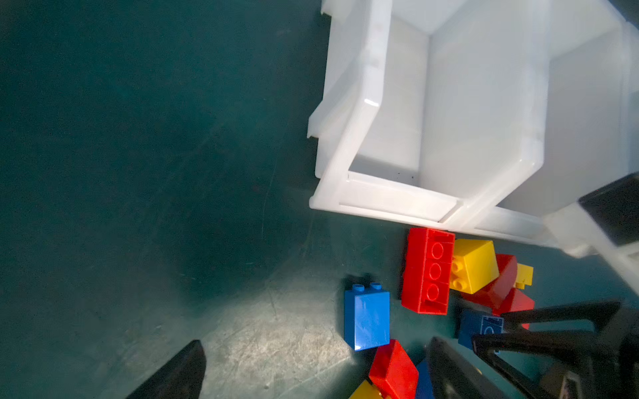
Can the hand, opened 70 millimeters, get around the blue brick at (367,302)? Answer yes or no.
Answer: Yes
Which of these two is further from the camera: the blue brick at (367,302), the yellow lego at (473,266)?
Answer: The yellow lego
